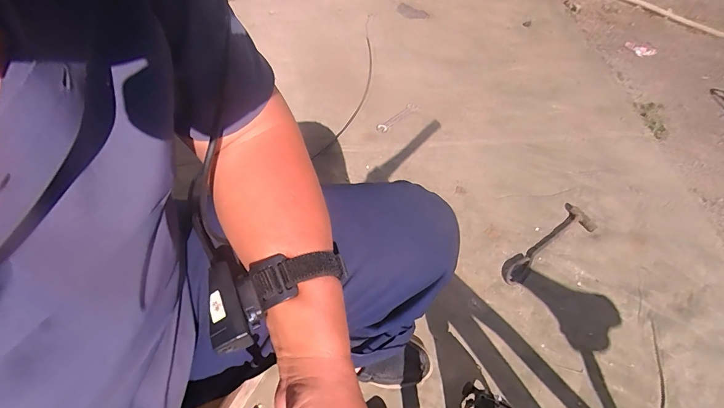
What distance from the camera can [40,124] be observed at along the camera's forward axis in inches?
5.52

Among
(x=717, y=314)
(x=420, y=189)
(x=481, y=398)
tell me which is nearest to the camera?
(x=420, y=189)

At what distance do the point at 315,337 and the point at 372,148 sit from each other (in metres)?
0.79

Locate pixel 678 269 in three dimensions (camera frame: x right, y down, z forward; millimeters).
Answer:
(718, 149, 840)

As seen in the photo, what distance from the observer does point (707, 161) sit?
3.252 feet

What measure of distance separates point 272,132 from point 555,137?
36.65 inches

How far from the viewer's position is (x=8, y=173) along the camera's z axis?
0.14m

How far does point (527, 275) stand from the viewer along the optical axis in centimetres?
83.6

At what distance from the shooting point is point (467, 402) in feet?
2.25

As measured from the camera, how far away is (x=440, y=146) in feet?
3.36

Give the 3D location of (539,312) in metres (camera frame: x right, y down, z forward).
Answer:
(0.379, 0.232, 0.790)

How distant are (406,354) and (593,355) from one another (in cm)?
38.7

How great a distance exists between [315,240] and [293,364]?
0.10 metres

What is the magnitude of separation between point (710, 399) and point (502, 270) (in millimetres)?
434

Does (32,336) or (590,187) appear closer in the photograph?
(32,336)

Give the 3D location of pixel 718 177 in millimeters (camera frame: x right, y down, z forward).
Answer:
(930, -68, 967)

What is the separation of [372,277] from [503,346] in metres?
0.55

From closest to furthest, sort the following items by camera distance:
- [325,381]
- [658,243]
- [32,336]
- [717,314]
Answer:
[32,336]
[325,381]
[717,314]
[658,243]

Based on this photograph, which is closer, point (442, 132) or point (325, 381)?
point (325, 381)

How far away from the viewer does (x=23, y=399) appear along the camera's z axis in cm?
18.0

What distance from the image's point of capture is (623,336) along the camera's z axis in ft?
2.52

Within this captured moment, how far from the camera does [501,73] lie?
118.9 centimetres

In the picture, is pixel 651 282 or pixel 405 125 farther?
pixel 405 125
